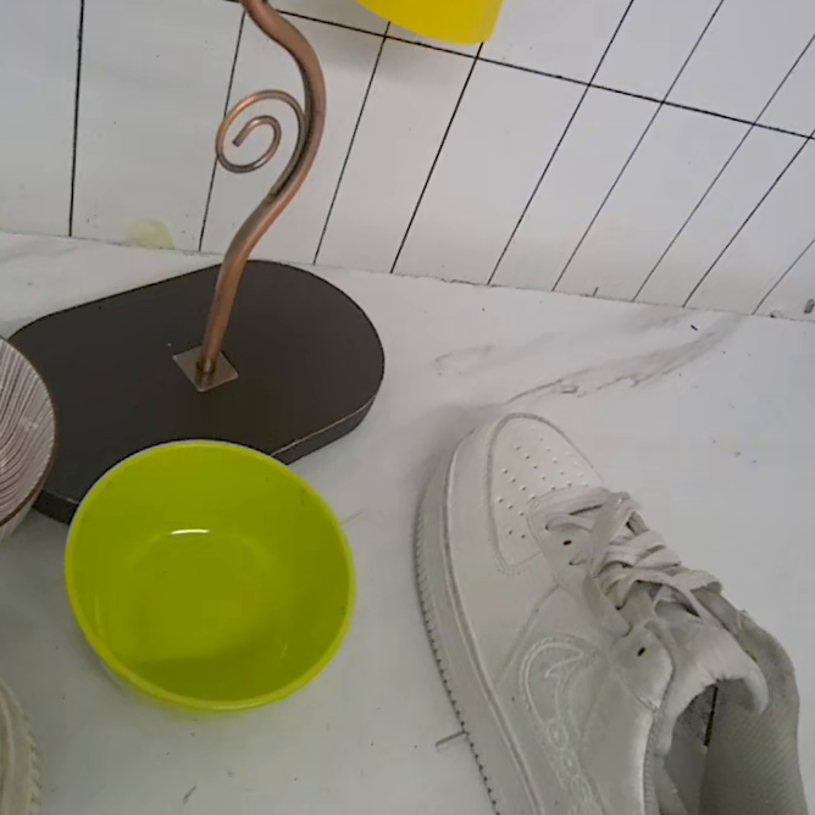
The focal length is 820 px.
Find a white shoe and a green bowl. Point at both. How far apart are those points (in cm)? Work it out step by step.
White shoe: pixel (625, 698), depth ≈ 28.6 cm
Green bowl: pixel (210, 556), depth ≈ 36.5 cm
Gap across the image ≈ 16.2 cm
Depth gap = 36.5 - 28.6 = 7.9 cm
Distance = √(gap across the image² + depth gap²) = √(16.2² + 7.9²) = 18.0 cm
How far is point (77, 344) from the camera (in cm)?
39.5
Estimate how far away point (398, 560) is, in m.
0.41
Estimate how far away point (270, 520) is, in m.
0.36
